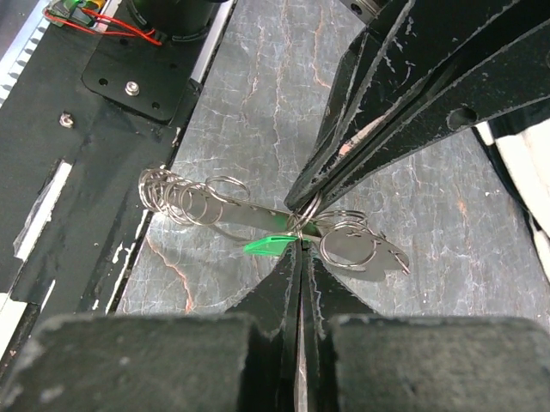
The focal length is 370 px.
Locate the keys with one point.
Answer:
(268, 245)

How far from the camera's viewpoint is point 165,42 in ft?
1.05

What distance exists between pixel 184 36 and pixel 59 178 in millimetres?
151

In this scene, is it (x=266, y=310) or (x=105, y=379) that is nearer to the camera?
(x=105, y=379)

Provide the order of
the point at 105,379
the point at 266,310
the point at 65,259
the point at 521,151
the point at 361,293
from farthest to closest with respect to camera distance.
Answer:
the point at 521,151 → the point at 361,293 → the point at 65,259 → the point at 266,310 → the point at 105,379

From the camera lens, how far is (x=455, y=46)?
0.10 meters

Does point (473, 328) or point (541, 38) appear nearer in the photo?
point (473, 328)

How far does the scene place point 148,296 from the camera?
11.25 inches

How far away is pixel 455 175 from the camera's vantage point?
0.45 m

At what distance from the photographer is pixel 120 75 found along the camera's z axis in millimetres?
301

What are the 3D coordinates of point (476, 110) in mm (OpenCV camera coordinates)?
(62, -29, 109)

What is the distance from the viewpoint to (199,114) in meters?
0.33

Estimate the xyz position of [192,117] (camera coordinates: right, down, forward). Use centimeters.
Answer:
(-7.1, -7.7, 32.7)

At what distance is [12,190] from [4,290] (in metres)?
0.07

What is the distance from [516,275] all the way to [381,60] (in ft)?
1.53

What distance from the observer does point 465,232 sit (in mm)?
436

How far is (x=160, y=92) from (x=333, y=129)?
0.20 m

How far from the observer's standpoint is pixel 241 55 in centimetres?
35.9
